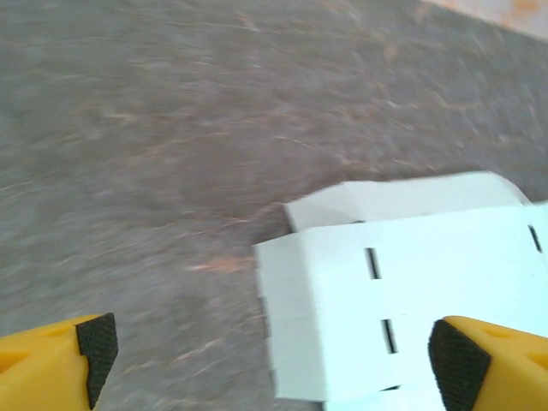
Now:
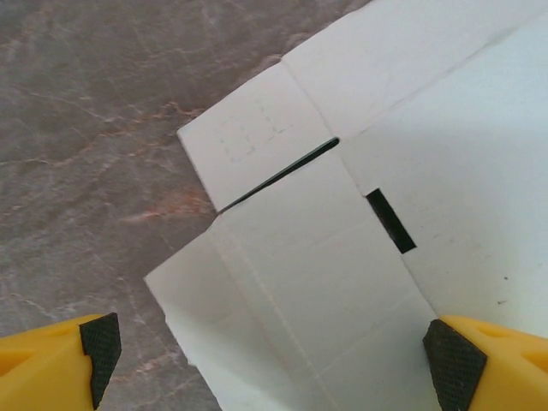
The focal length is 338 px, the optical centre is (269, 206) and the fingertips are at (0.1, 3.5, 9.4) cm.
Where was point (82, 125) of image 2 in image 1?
[170, 211]
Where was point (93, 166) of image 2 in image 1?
[173, 234]
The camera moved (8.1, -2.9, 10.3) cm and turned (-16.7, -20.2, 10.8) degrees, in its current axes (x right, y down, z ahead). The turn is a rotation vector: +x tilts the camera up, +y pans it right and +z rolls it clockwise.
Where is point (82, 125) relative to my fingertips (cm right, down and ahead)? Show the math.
In image 1: (170, 211)
Lens distortion: small
With the camera's turn undone = (170, 211) rotated by (16.7, 20.2, -10.8) degrees = (284, 119)
Disparity in x = 284 - 82 = 202 px
Pixels from centre = 284 - 269 = 15 px
Depth = (focal length * move right - pixels from centre * move ahead) / disparity = (338 * 8.1 - 15 * 10.3) / 202 = (2737.8 - 154.5) / 202 = 2583.3 / 202 = 12.8 cm
Right of the camera = (x - centre x) * depth / focal length = (82 - 269) * 12.8 / 338 = -7.1 cm
Down from the camera = (y - centre y) * depth / focal length = (125 - 206) * 12.8 / 338 = -3.1 cm
Offset = (right, down, depth) - fingertips = (-7.1, -3.1, 12.8) - (0.1, 3.5, 9.4) = (-7.2, -6.6, 3.4) cm
Between the fingers? no
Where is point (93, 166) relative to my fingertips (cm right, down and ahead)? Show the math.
In image 1: (173, 234)
Lens distortion: small
With the camera's turn undone = (173, 234) rotated by (16.7, 20.2, -10.8) degrees = (292, 141)
Disparity in x = 292 - 93 = 199 px
Pixels from centre = 292 - 269 = 23 px
Depth = (focal length * move right - pixels from centre * move ahead) / disparity = (338 * 8.1 - 23 * 10.3) / 199 = (2737.8 - 236.9) / 199 = 2500.9 / 199 = 12.6 cm
Right of the camera = (x - centre x) * depth / focal length = (93 - 269) * 12.6 / 338 = -6.6 cm
Down from the camera = (y - centre y) * depth / focal length = (166 - 206) * 12.6 / 338 = -1.5 cm
Offset = (right, down, depth) - fingertips = (-6.6, -1.5, 12.6) - (0.1, 3.5, 9.4) = (-6.7, -5.0, 3.2) cm
Between the fingers? no
